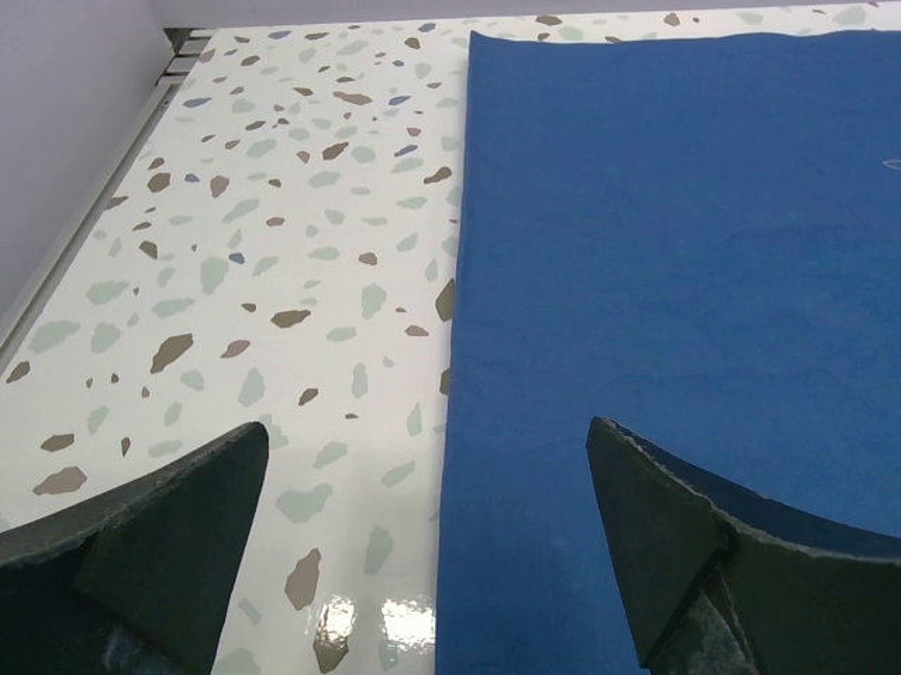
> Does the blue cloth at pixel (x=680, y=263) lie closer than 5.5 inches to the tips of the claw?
No
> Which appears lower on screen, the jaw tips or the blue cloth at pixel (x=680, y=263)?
The jaw tips
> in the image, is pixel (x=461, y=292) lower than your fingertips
No
